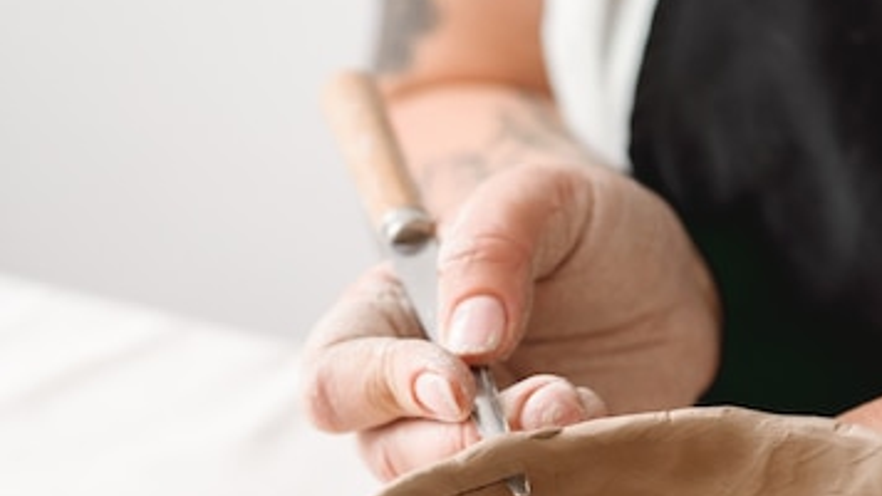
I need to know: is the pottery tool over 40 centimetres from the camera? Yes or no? Yes.
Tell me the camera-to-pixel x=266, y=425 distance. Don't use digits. Eighty-five centimetres.
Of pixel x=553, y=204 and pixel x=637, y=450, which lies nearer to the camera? Pixel x=637, y=450.
